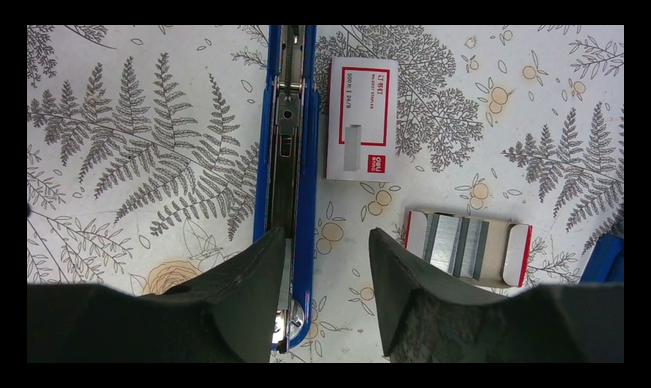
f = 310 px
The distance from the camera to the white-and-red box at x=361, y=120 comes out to 6.7 in.
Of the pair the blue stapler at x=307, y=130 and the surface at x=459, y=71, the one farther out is the surface at x=459, y=71.
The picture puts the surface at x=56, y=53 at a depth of 6.7 in.
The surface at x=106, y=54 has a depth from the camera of 6.8 in.
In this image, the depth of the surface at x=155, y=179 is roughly 6.9 in.
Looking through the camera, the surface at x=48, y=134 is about 6.8 in away.
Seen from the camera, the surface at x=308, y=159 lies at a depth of 6.3 in.
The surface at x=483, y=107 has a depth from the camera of 7.3 in.
